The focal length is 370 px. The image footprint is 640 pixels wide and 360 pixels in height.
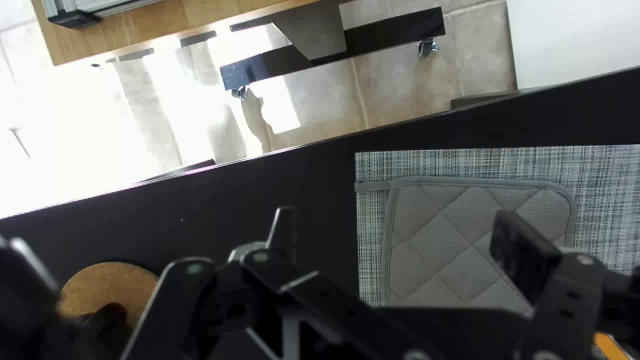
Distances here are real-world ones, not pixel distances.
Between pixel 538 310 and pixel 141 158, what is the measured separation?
1349 millimetres

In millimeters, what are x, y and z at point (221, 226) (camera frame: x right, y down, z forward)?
(-125, 56, 456)

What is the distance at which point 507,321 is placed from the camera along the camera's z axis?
90 mm

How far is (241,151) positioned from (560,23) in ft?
3.36

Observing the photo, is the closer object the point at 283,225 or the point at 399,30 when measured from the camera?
the point at 283,225

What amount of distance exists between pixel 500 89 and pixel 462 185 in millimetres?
848

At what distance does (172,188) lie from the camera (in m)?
0.45

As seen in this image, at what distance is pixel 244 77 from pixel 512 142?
818mm

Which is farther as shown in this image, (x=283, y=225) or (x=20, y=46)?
(x=20, y=46)

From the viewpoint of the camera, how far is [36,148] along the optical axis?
127.0cm

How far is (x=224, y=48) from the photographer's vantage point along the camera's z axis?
1151 mm

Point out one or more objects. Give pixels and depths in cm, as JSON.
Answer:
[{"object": "coaster", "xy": [110, 283], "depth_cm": 47.4}]

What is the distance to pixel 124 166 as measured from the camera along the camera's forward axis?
1.26 meters

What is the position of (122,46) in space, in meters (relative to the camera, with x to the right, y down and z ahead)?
(-0.240, -0.162, 0.442)

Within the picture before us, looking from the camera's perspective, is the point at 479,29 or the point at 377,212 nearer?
the point at 377,212

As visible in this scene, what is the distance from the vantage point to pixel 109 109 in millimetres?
1224

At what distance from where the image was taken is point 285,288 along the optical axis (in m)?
0.09

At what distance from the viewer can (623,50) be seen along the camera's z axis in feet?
3.41
